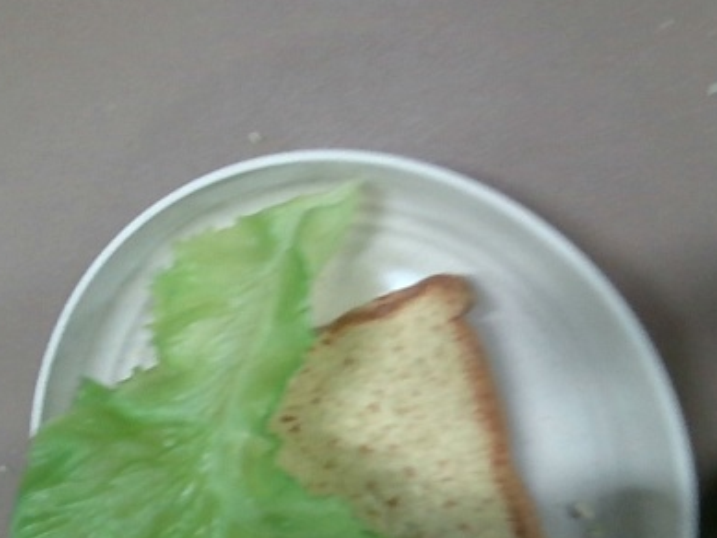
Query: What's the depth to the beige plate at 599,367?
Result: Depth: 19.1 cm.
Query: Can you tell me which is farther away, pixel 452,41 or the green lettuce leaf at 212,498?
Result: Pixel 452,41 is deeper.
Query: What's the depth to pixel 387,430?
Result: Around 20.1 cm.
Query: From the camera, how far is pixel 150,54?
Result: Maybe 24.4 cm.
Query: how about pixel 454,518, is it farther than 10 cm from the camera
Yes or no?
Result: yes
